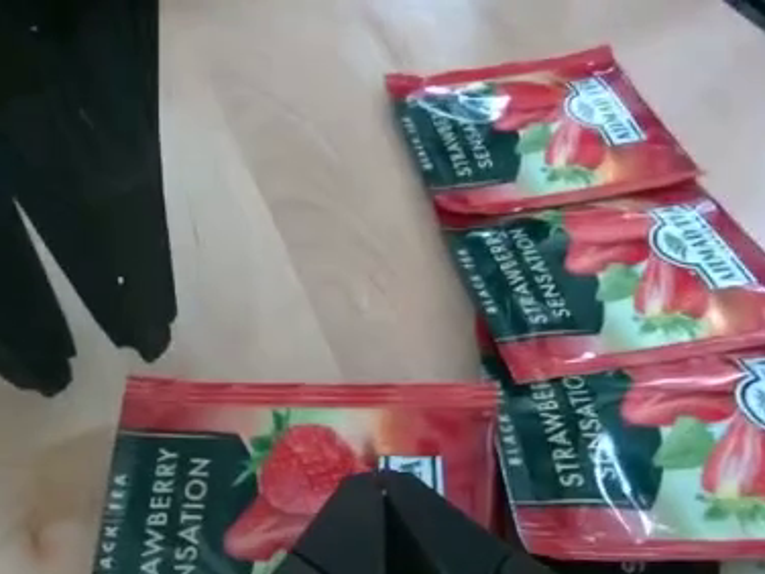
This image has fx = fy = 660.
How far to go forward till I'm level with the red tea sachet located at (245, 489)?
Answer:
approximately 0.016 meters
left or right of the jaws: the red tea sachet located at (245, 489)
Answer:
left
